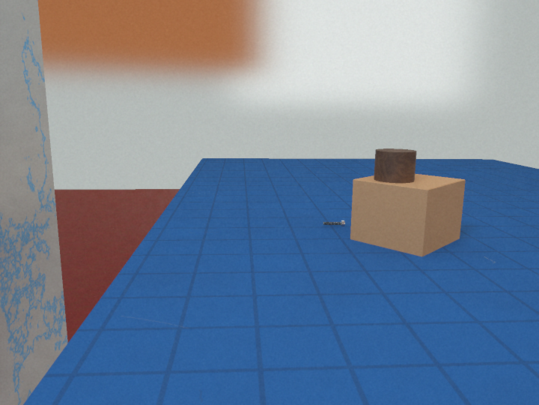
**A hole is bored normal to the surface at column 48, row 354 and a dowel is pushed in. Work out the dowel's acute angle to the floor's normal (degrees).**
90

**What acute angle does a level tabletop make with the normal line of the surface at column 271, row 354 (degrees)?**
90

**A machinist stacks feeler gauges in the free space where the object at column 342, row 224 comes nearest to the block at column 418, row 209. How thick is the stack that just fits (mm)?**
25

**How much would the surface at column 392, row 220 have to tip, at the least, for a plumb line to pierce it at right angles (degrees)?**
90

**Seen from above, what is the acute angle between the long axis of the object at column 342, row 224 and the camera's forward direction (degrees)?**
89

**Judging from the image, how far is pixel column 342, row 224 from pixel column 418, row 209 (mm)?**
92

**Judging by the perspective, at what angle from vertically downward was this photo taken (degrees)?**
78

